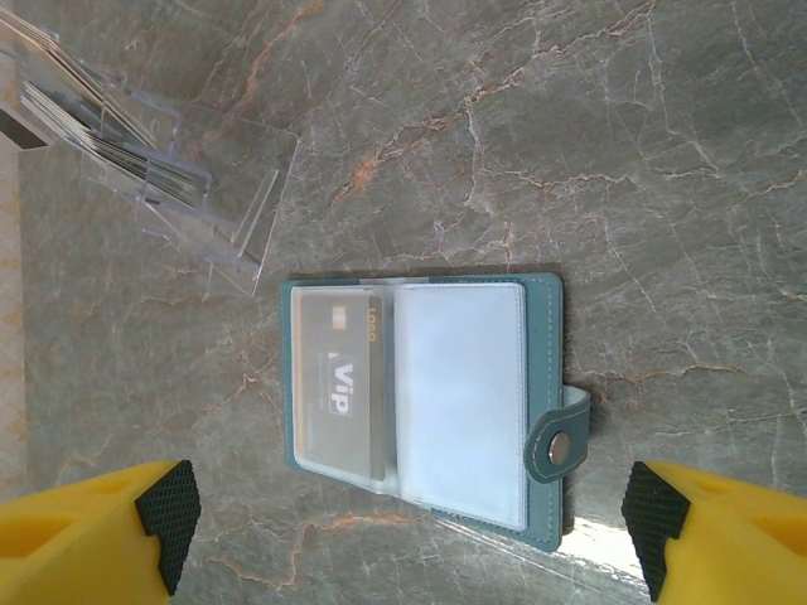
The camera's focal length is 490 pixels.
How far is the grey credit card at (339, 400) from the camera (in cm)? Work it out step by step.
Physical span ≈ 8.9 cm
Edge pixels: (339, 289), (339, 469)
Apparent span = 469 - 289 = 180 px
Distance = focal length × physical span / apparent span = 490 × 8.9 / 180 = 24.2 cm
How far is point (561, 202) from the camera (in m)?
0.182
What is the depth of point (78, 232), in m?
0.463
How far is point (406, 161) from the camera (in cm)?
22.5
